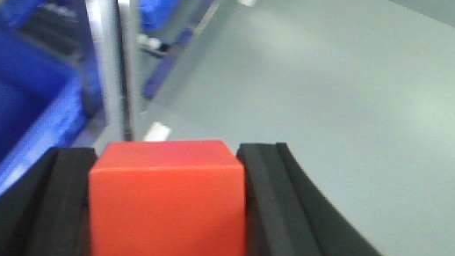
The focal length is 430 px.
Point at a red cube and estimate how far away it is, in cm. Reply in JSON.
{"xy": [164, 217], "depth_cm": 9.8}
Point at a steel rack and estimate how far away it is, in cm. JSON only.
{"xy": [111, 5], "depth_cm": 64.9}
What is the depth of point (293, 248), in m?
0.077
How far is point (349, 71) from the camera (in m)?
1.340
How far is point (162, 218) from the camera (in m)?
0.098
